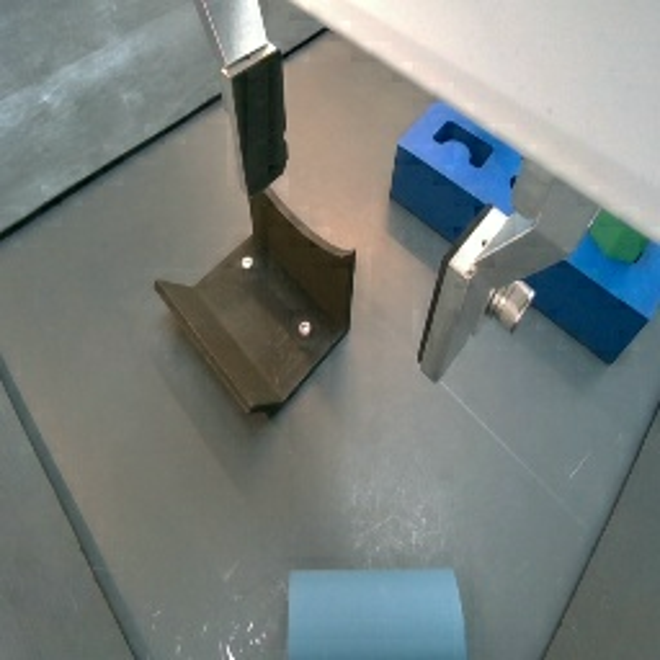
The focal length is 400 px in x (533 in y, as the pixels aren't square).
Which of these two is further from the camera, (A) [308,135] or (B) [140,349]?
(A) [308,135]

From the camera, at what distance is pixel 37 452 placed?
0.971 feet

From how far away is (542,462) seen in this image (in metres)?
0.29

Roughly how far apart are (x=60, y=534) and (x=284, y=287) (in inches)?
8.27

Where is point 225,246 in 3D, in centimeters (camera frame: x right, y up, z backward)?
(-9.3, 6.0, -38.4)

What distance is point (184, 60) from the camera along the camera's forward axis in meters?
0.46

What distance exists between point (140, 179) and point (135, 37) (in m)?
0.12

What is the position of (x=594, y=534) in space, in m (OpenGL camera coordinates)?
(0.186, -0.105, -0.273)

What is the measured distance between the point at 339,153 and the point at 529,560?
1.113 ft

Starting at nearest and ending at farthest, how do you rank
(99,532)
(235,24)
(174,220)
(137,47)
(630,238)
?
(235,24)
(99,532)
(630,238)
(174,220)
(137,47)

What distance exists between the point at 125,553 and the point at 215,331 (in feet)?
0.43

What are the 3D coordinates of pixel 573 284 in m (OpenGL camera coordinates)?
(0.200, 0.027, -0.319)

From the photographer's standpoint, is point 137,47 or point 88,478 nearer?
point 88,478

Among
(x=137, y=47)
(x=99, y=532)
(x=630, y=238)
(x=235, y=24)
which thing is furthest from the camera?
(x=137, y=47)

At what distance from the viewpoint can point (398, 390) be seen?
0.32 m

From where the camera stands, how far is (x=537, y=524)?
27.5cm

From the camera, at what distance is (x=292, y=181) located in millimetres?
424

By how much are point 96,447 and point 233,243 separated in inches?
6.93

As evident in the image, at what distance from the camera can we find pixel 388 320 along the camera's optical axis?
34.8 cm

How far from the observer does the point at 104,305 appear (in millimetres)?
353

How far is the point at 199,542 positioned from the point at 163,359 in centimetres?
11.8

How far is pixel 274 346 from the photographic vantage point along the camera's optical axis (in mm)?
328

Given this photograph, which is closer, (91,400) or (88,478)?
(88,478)
